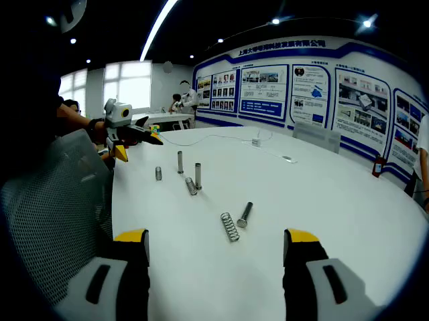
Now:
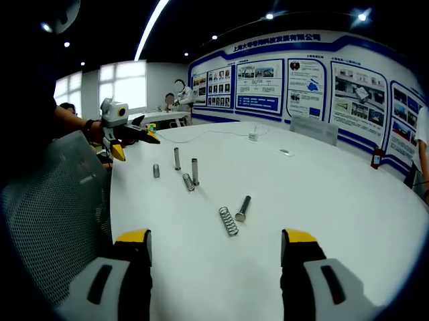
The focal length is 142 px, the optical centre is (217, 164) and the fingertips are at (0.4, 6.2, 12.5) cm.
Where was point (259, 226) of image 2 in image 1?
[260, 232]
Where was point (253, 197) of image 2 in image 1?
[255, 203]
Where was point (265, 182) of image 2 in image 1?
[267, 188]
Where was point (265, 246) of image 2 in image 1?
[265, 252]
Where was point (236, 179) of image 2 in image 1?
[238, 185]
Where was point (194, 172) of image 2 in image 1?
[197, 176]
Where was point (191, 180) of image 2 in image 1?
[194, 184]
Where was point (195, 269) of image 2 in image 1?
[196, 272]
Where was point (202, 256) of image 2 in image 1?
[203, 260]
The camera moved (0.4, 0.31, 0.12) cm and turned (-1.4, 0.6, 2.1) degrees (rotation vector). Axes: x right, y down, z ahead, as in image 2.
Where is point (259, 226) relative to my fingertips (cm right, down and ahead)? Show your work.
Match in image 1: (260, 232)
Lens distortion: too large to triangulate
Estimated depth ≈ 19.6 cm
Right of the camera ≈ 6.4 cm
Down from the camera ≈ 9.5 cm
Offset = (right, down, depth) − fingertips = (6.4, 9.5, 19.6) − (0.4, 6.2, 12.5) = (6.0, 3.3, 7.1) cm
Is that point where the fingertips would close? no
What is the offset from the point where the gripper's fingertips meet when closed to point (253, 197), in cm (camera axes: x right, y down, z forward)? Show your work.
Match in image 1: (255, 203)
Lens distortion: small
Corrected for the turn = (255, 203) rotated by (1.4, -0.6, -2.1) degrees = (255, 198)
Disparity in x = 255 − 253 = 2 px, too small to triangulate
Estimated depth ≈ 26.4 cm
Right of the camera ≈ 7.0 cm
Down from the camera ≈ 6.4 cm
Offset = (right, down, depth) − fingertips = (7.0, 6.4, 26.4) − (0.4, 6.2, 12.5) = (6.6, 0.2, 13.9) cm
Is that point where the fingertips would close? no
